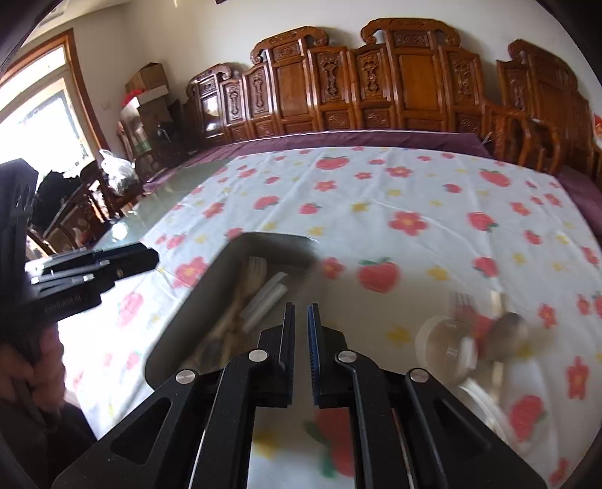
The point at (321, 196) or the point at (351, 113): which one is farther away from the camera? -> the point at (351, 113)
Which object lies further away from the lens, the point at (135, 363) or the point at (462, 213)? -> the point at (462, 213)
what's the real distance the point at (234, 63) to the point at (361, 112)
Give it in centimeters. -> about 96.6 cm
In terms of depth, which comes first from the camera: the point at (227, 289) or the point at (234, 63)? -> the point at (227, 289)
